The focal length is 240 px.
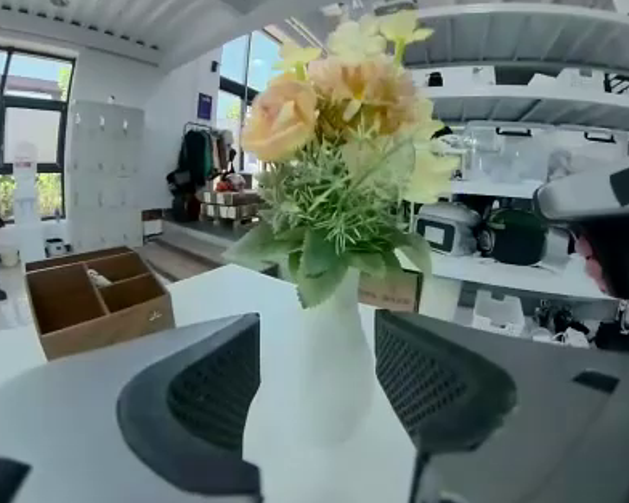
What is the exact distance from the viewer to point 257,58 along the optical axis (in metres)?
4.26

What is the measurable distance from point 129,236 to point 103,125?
135.6 cm

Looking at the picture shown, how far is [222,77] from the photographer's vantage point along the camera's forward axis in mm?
3668

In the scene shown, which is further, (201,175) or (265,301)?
(201,175)

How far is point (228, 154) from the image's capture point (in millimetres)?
3644

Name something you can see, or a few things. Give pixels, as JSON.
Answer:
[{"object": "white vase", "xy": [320, 353]}]

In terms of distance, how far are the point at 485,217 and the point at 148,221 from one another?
3.69 meters

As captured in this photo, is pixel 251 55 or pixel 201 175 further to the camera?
pixel 251 55

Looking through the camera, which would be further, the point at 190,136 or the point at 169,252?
the point at 190,136

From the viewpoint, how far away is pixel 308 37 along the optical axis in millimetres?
4779

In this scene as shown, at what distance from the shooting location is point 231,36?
191.4 cm

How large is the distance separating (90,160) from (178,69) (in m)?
2.02

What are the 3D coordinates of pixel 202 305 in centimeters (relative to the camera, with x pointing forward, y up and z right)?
(45.7, -11.1, -21.6)

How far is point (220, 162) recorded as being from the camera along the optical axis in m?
3.47

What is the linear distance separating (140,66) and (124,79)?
32.0 cm

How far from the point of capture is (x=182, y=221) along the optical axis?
3042 millimetres

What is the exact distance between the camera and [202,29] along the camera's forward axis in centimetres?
190.7

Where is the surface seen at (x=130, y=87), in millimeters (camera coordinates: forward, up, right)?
(2270, 2070, -2513)
